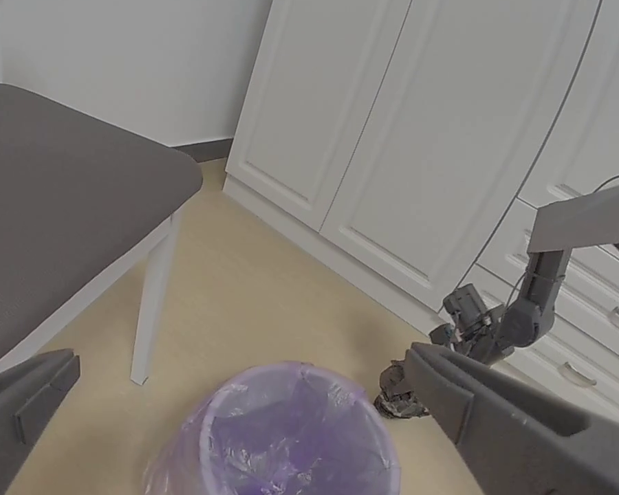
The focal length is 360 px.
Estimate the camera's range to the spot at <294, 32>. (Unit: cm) 87.7
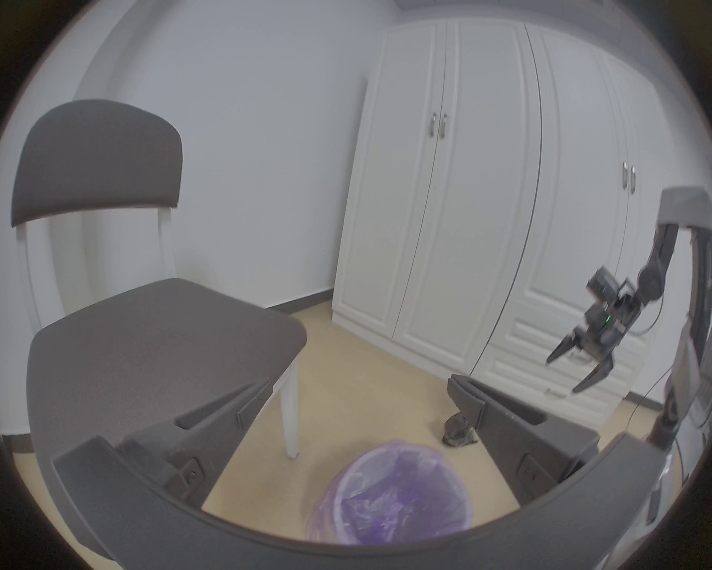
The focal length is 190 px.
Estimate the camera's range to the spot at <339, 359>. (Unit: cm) 83.7
